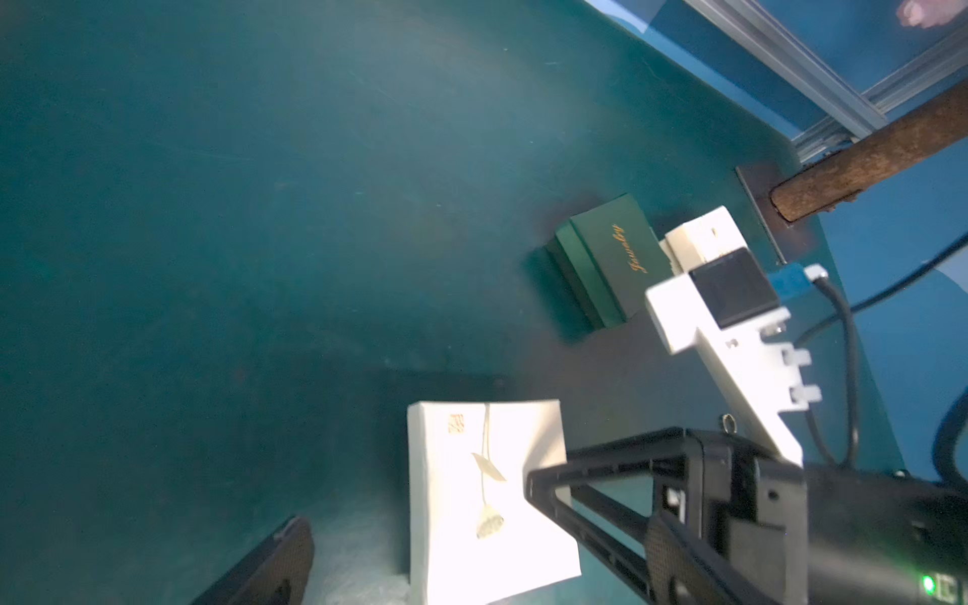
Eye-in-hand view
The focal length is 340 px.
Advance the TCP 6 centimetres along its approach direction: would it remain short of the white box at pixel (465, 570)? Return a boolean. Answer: false
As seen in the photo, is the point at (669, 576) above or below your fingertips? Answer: below
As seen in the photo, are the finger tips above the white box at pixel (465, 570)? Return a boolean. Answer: true
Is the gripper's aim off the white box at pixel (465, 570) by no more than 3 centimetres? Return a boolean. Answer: false
